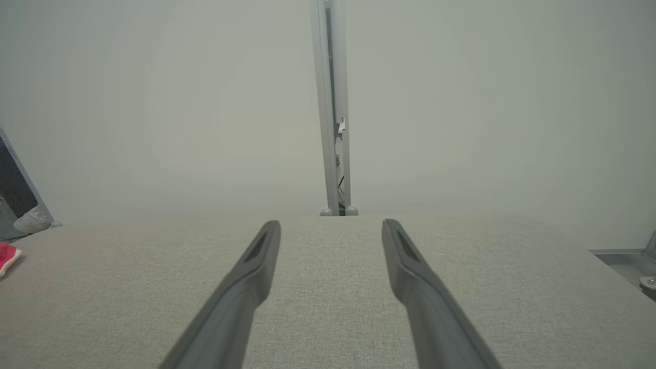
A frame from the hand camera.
- the spot at column 599, row 60 depth estimate: 0.540 meters
- the spot at column 355, row 325 depth estimate: 0.241 meters
- the spot at column 532, row 317 depth estimate: 0.239 meters
- the spot at column 301, row 88 depth estimate: 0.630 meters
- the spot at column 370, row 154 depth estimate: 0.694 meters
- the spot at column 506, row 180 depth estimate: 0.688 meters
